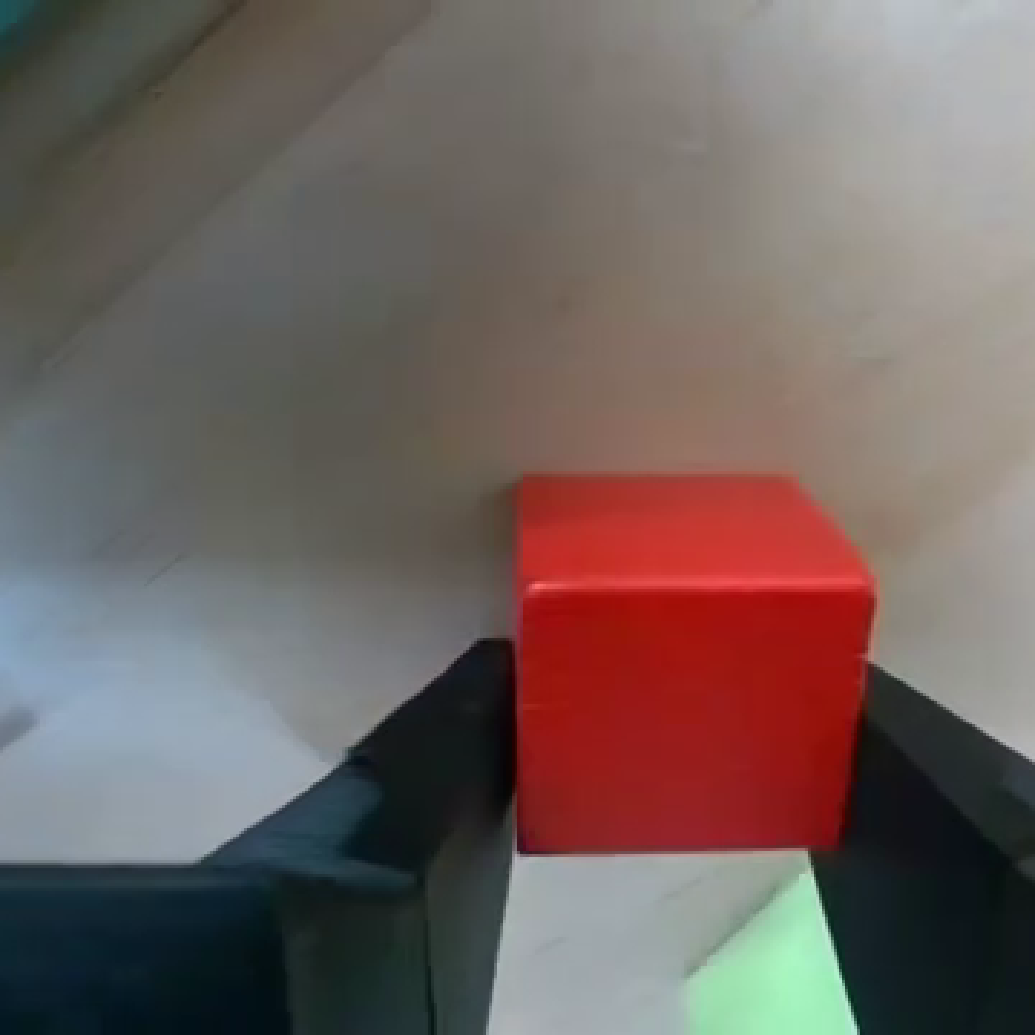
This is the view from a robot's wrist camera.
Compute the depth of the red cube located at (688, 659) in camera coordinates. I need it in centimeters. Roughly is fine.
8 centimeters
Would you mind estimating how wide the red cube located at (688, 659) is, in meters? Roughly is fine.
0.03 meters
